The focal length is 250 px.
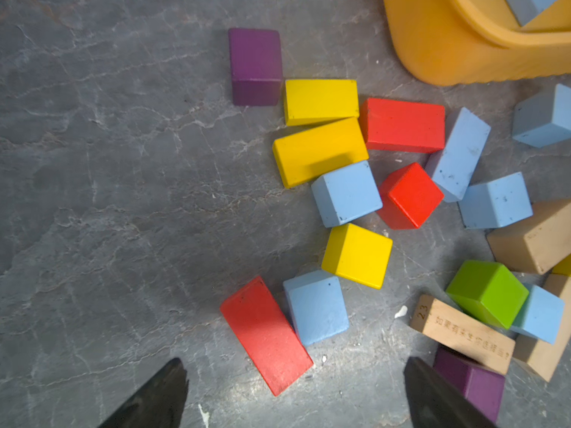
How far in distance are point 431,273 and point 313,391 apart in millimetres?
116

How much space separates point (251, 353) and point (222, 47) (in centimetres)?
18.4

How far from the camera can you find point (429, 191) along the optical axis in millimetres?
158

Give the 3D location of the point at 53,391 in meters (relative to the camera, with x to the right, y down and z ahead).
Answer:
(-0.130, 0.093, 0.146)

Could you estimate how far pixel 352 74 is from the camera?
18.7 centimetres

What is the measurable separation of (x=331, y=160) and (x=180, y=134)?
0.323ft

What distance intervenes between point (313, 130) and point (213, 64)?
79 millimetres

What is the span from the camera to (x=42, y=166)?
6.03 inches

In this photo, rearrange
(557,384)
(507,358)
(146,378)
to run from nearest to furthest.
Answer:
(146,378) → (507,358) → (557,384)

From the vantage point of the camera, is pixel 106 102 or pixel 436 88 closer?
pixel 106 102

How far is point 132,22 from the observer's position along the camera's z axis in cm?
16.6

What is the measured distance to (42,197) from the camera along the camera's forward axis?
5.98 inches

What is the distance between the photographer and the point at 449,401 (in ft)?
0.218

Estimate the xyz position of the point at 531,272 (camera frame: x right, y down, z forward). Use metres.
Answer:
(0.175, 0.039, 0.173)

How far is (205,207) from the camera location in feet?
0.542

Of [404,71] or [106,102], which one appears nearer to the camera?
[106,102]

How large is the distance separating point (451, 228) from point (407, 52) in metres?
0.125

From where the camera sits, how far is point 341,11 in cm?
18.9

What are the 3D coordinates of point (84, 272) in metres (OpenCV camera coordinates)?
(-0.117, 0.032, 0.152)

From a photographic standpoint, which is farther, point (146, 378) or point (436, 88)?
point (436, 88)

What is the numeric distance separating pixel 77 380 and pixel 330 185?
0.587 feet

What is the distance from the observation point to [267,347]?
0.150 m

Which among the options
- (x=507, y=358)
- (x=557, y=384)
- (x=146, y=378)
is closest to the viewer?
(x=146, y=378)
